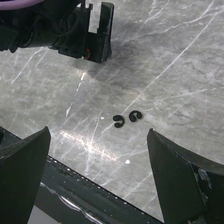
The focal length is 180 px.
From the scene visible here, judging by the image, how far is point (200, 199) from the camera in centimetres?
6.8

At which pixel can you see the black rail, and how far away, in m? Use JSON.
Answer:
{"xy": [92, 187], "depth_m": 0.392}

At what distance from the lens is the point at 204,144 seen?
0.34m

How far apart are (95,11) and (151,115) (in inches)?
11.26

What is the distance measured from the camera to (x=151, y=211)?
0.36m

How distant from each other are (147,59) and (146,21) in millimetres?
89

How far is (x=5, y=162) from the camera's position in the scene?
0.08m

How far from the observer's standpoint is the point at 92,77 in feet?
1.39

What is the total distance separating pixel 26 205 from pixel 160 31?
396 mm

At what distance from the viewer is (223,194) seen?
0.06 meters

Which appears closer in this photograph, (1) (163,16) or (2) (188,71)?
(2) (188,71)

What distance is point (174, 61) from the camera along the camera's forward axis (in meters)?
0.38

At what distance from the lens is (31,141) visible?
113mm

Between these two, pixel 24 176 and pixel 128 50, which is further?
pixel 128 50

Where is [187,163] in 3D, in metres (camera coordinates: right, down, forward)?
(0.034, 0.023, 0.083)

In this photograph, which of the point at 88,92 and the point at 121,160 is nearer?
the point at 121,160

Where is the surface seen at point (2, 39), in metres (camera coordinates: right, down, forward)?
(-0.127, -0.085, 0.205)

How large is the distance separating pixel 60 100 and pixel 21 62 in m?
0.17
